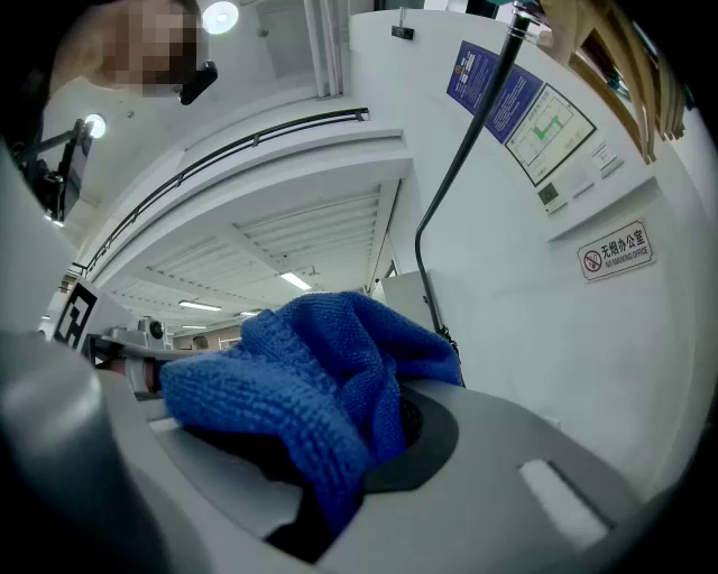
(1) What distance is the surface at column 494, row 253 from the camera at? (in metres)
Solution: 0.70
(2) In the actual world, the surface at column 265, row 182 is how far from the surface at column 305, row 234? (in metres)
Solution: 1.27
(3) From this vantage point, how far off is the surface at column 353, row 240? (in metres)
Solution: 2.98
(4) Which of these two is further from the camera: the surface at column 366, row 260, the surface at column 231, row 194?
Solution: surface at column 366, row 260
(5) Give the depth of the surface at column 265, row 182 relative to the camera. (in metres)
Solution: 1.13
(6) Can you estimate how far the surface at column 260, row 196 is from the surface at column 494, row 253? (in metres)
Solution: 1.67
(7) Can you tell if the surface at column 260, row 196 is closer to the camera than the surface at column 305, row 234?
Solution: yes
